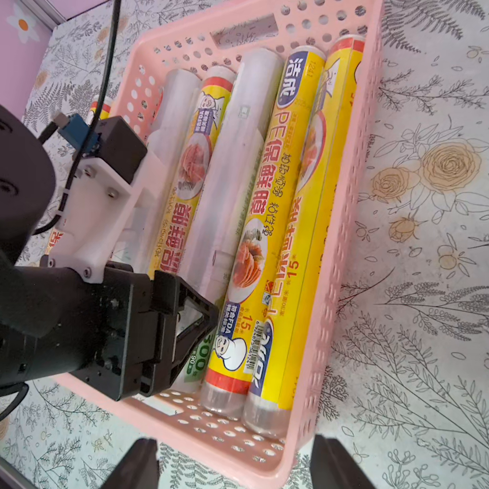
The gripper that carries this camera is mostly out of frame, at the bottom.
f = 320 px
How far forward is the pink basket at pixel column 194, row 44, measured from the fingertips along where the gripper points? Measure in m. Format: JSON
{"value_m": 0.326}

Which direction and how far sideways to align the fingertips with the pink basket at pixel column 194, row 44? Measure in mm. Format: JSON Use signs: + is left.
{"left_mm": 40}

